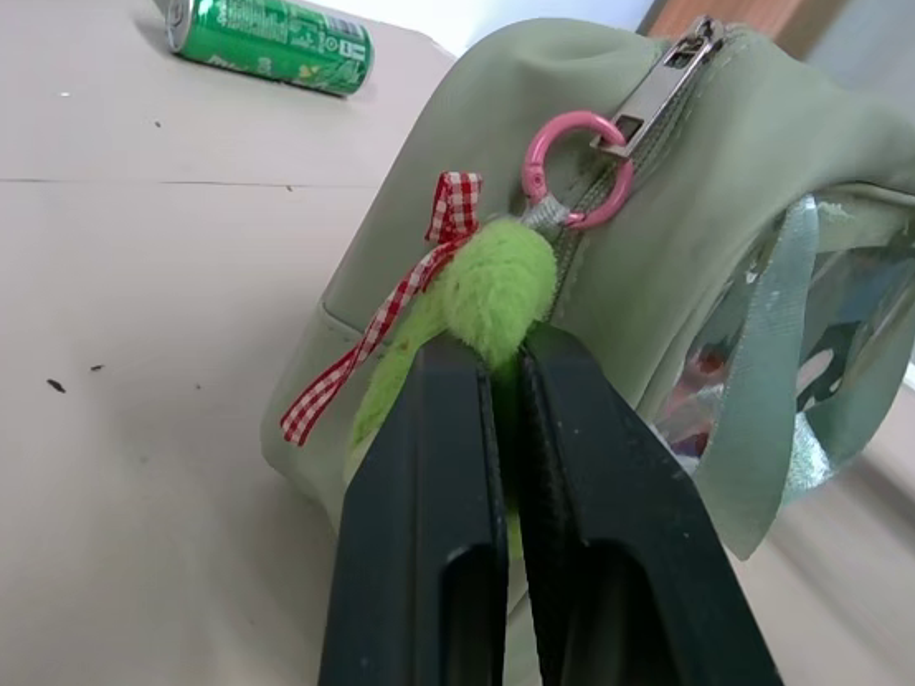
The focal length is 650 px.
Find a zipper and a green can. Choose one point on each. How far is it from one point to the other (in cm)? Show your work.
Zipper: pixel (651, 111), depth ≈ 11.8 cm
Green can: pixel (222, 23), depth ≈ 41.5 cm
Offset in the image plane ≈ 23.0 cm
Depth offset = 41.5 - 11.8 = 29.7 cm
Straight-line distance = √(offset in the image plane² + depth offset²) = √(23.0² + 29.7²) = 37.6 cm
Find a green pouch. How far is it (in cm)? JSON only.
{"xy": [747, 301], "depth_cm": 13.0}
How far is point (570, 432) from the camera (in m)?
0.07
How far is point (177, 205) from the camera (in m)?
0.29
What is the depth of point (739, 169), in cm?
11.5
